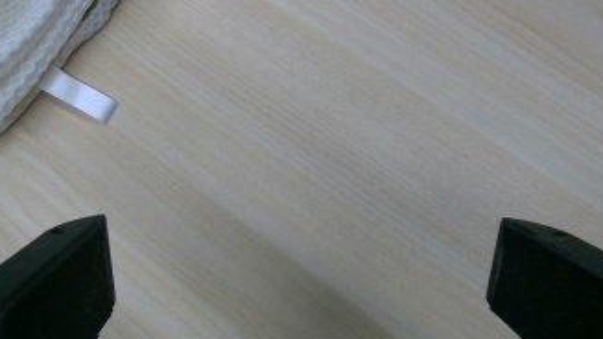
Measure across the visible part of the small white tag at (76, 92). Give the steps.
Actual size ≈ 3.1 cm
Edge pixels: (45, 76), (112, 112)
Size in the image = √((112 − 45)² + (112 − 76)²) = 76 px
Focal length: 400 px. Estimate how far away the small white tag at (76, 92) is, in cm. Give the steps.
Distance from the camera = focal length × actual size ÷ size in the image = 400 × 3.1 ÷ 76 = 16.3 cm
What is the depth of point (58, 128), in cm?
16.6
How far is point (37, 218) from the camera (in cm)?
16.0
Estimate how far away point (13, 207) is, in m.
0.16
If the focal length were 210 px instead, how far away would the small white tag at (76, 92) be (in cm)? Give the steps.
Distance from the camera = focal length × actual size ÷ size in the image = 210 × 3.1 ÷ 76 = 8.6 cm
